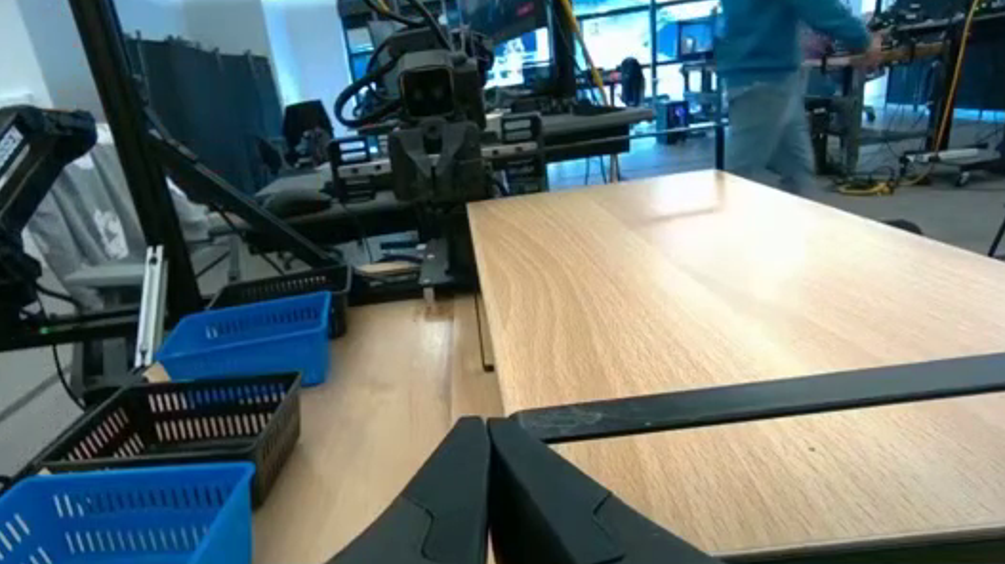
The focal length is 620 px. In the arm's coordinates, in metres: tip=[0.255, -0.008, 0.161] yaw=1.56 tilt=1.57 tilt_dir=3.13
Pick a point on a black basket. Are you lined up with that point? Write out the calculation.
Black basket: at (224, 418)
Spot straight below the gripper: below the image
Offset right in the image ≈ -0.208 m
Offset up in the image ≈ 0.355 m
Image right, in the arm's axes = (cos(yaw), sin(yaw)) = (cos(1.56), sin(1.56)) = (0.011, 1.000)
Image up, in the arm's axes = (-sin(yaw), cos(yaw)) = (-1.000, 0.011)
Move = offset right × image right + offset up × image up = -0.208 × (0.011, 1.000) + 0.355 × (-1.000, 0.011) = (-0.357, -0.204) m
Goal = tip + move = (0.255, -0.008) + (-0.357, -0.204) = (-0.102, -0.212) m
Distance to move = √((-0.357)² + (-0.204)²) = 0.411 m
Lined up (within 0.02 m)? 0.411 ≥ 0.02, so no
